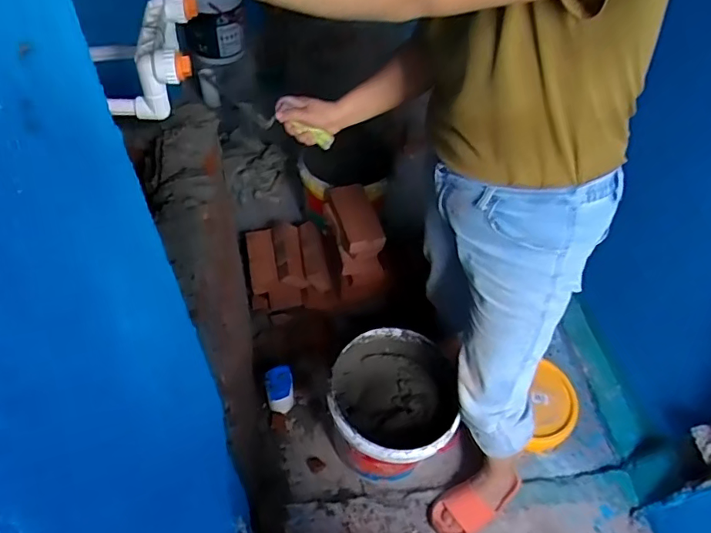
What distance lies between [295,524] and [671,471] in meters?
0.977

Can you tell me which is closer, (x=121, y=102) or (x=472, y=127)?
(x=121, y=102)

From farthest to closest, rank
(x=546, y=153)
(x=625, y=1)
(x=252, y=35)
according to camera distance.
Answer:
(x=252, y=35) > (x=546, y=153) > (x=625, y=1)

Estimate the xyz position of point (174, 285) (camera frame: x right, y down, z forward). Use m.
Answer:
(-0.191, 0.020, 0.525)

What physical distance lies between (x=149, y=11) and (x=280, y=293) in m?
1.035

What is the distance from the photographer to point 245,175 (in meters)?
1.810

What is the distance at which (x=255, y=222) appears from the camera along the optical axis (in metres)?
1.854

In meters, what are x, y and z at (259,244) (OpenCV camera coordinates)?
(-0.310, -0.071, 1.627)

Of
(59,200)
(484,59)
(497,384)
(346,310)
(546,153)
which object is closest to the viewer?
(59,200)

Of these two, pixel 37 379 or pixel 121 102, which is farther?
pixel 121 102

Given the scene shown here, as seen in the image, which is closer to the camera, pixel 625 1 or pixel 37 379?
pixel 37 379

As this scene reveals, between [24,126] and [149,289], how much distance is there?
21.0 centimetres

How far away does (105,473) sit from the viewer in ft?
1.025

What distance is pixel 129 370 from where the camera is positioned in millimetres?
368

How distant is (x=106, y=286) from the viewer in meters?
0.330

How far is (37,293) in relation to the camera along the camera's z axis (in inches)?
9.30

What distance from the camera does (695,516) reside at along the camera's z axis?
122.1 cm

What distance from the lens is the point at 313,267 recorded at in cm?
158.1

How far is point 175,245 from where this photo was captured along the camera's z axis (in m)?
0.690

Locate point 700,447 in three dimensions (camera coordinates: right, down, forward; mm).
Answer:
(797, 420, 1226)

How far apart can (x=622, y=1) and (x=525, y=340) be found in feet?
1.870

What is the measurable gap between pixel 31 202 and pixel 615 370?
5.279ft

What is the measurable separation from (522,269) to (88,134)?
2.245 ft
